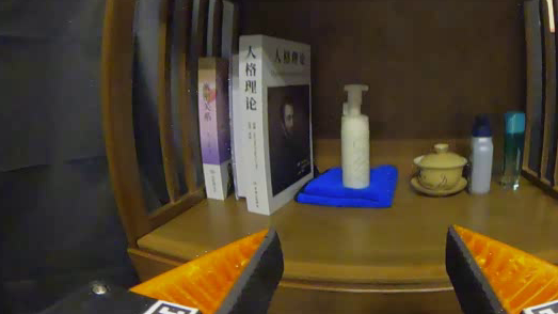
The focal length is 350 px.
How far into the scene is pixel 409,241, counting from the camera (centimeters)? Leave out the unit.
37.0
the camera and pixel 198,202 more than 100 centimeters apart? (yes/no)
No
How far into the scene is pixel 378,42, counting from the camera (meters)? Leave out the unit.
0.548
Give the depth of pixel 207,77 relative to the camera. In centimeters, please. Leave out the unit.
47.2
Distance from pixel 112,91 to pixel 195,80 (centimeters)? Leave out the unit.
16.6
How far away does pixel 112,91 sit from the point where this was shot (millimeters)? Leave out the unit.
324
